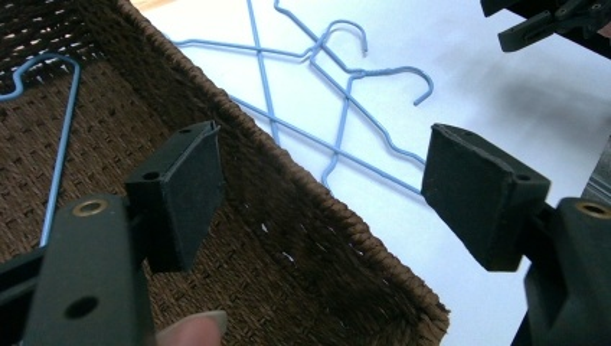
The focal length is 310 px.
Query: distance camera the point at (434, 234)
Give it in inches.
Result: 10.6 in.
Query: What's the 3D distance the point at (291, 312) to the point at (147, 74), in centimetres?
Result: 20.7 cm.
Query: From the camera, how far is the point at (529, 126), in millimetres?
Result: 358 mm.
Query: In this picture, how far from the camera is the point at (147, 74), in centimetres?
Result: 23.9 cm.
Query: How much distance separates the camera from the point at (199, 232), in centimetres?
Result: 9.3 cm.
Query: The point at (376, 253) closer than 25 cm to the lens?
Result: Yes.
